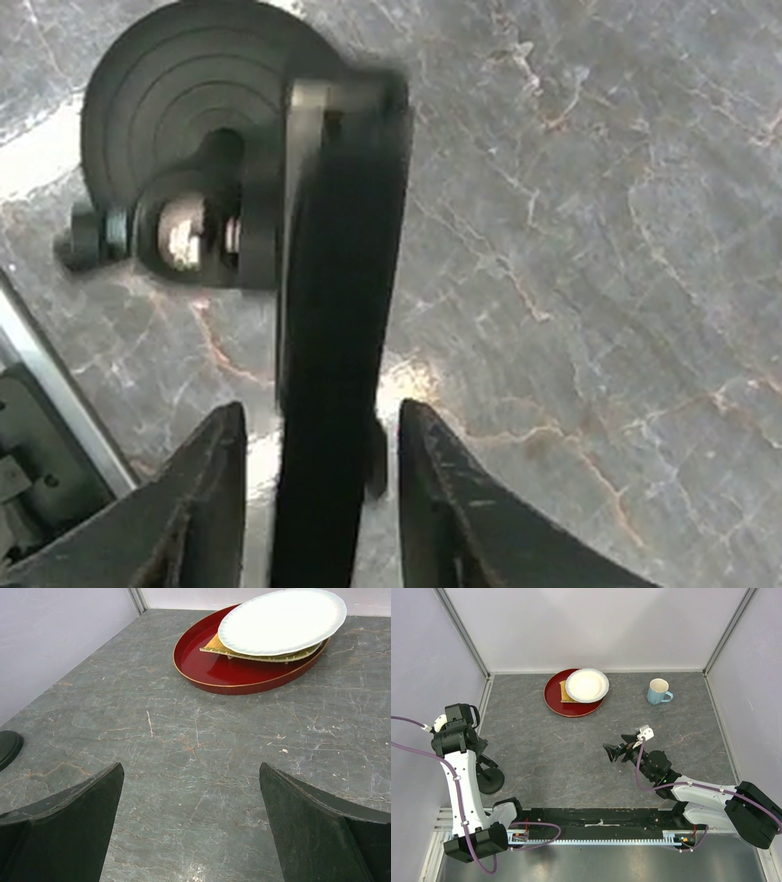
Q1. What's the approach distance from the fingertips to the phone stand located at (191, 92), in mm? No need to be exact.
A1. 192 mm.

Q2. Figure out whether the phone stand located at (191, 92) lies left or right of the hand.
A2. Looks like left.

